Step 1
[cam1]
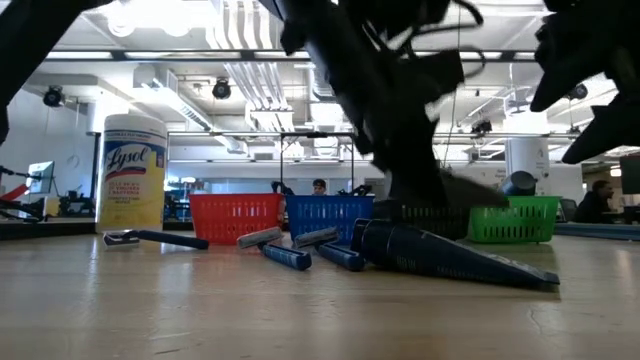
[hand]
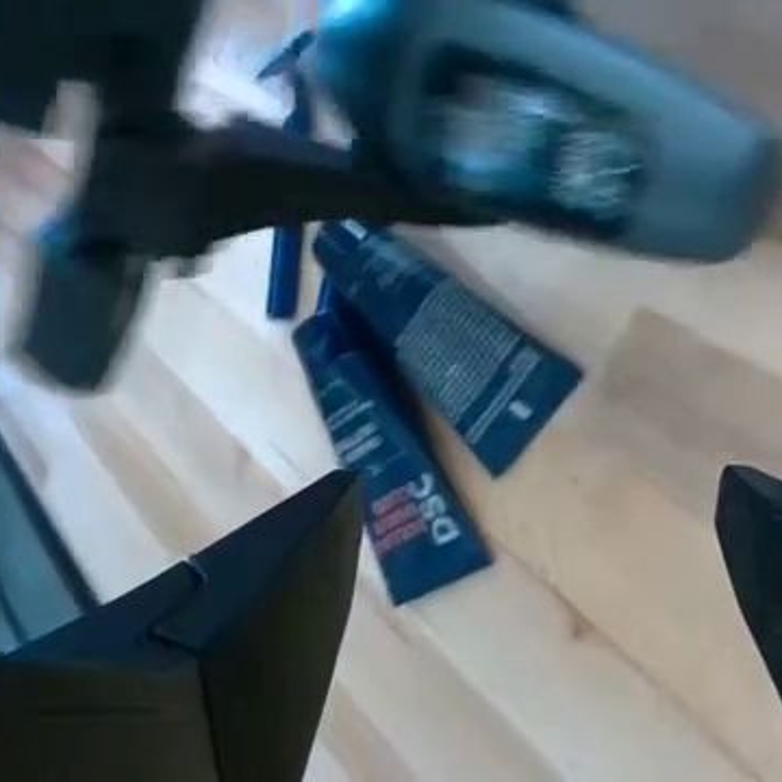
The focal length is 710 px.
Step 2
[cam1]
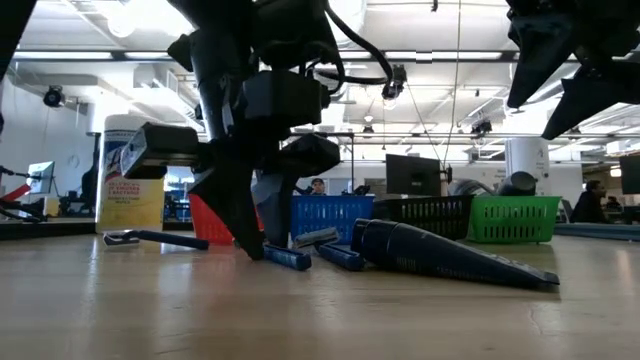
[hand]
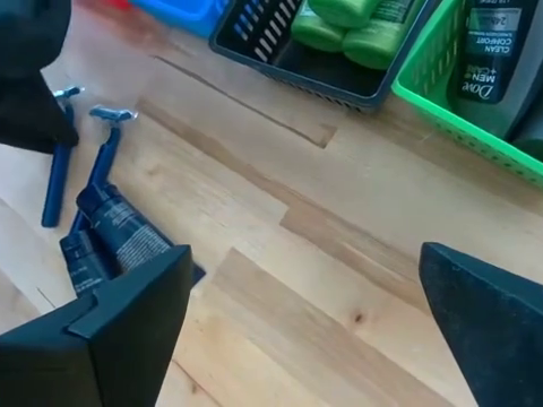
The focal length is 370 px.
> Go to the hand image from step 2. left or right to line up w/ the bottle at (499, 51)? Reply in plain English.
Right for the bottle at (499, 51).
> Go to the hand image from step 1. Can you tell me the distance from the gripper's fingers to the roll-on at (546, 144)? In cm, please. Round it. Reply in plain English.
Around 7 cm to the roll-on at (546, 144).
